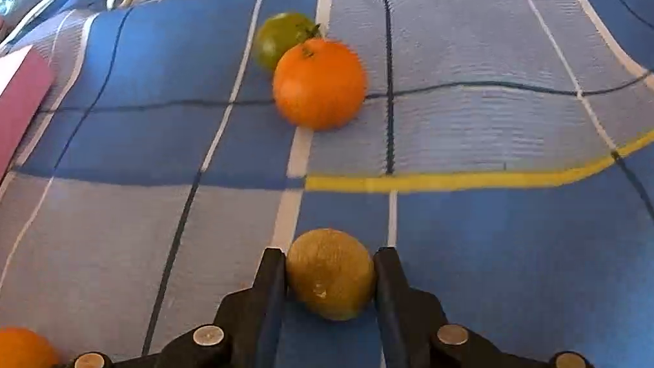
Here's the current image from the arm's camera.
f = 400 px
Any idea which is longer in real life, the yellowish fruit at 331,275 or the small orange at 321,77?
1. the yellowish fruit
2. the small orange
2.

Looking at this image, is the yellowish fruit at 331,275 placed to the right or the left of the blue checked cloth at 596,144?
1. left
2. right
1.

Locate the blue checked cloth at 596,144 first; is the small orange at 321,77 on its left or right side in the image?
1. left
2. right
1.

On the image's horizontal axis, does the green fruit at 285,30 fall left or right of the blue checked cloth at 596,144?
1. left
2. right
1.

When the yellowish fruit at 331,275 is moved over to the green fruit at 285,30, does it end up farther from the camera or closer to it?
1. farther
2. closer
1.

